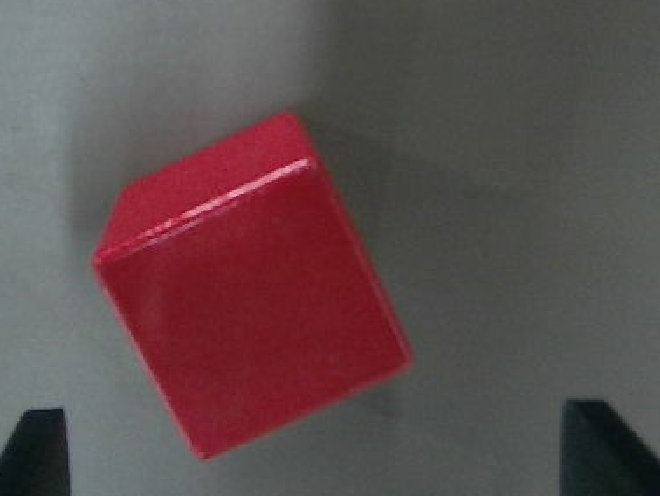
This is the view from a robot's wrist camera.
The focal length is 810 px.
Ignore everything else; how wide is the red block in inches?
1.9 inches
For this image, determine the depth of the red block. Answer in inches.
6.1 inches
